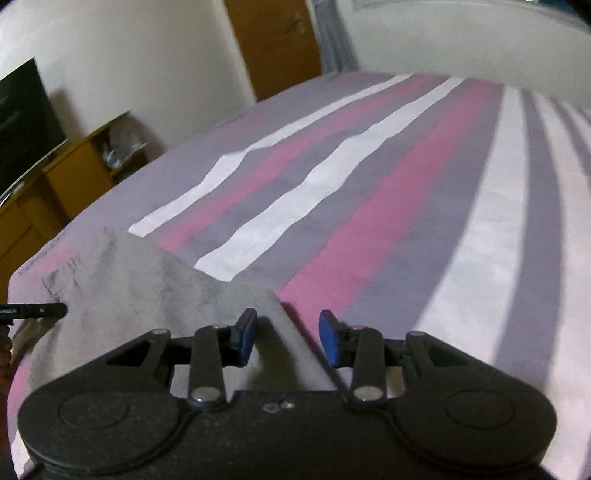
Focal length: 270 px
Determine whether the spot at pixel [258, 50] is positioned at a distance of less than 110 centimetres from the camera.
No.
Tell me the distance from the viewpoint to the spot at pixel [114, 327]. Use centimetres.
19.6 centimetres.
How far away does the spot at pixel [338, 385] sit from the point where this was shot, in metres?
0.139 metres.
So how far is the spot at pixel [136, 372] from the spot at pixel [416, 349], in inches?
3.3 inches.
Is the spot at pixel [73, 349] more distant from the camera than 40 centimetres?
No.
